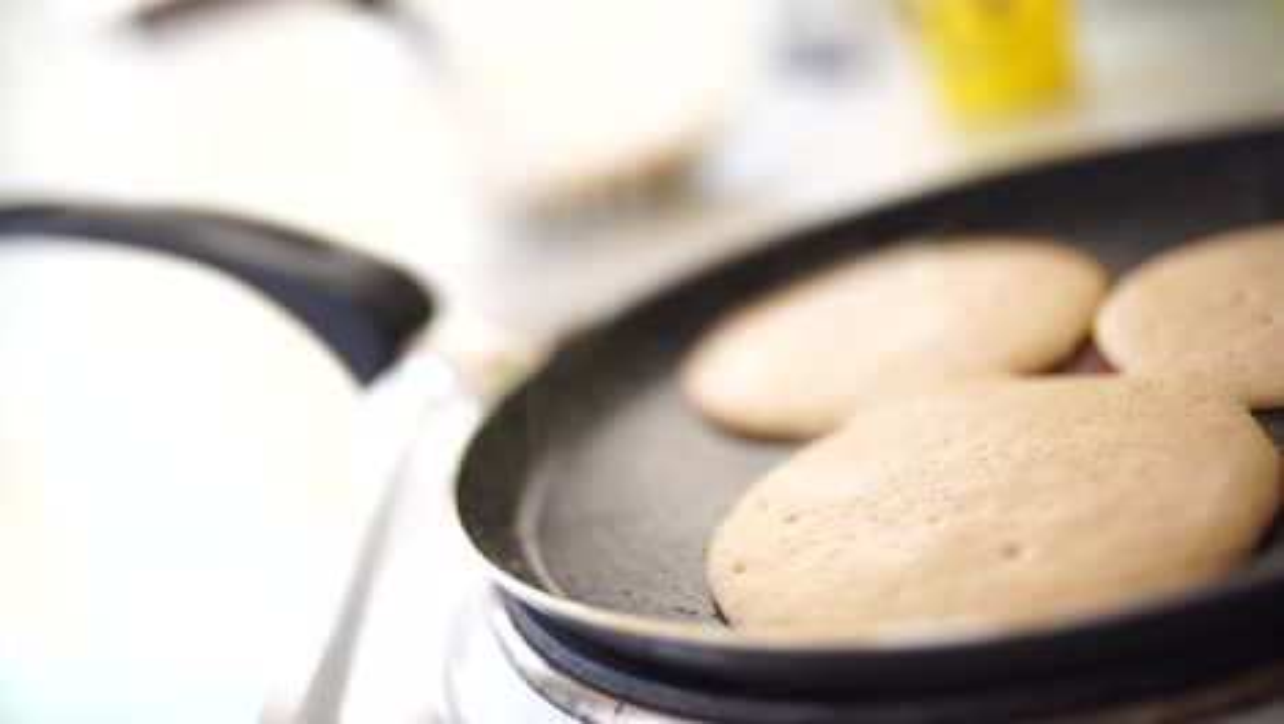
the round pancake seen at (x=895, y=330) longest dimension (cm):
10.0
